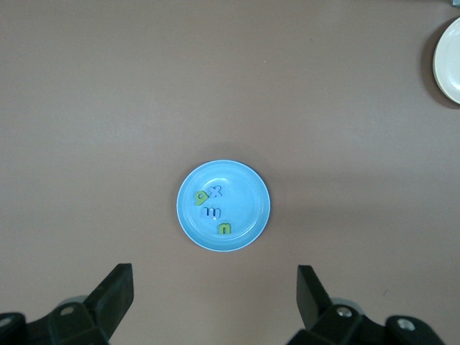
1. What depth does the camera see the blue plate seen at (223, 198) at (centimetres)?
I'd estimate 61.3cm.
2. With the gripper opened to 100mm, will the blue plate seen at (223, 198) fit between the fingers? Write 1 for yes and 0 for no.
0
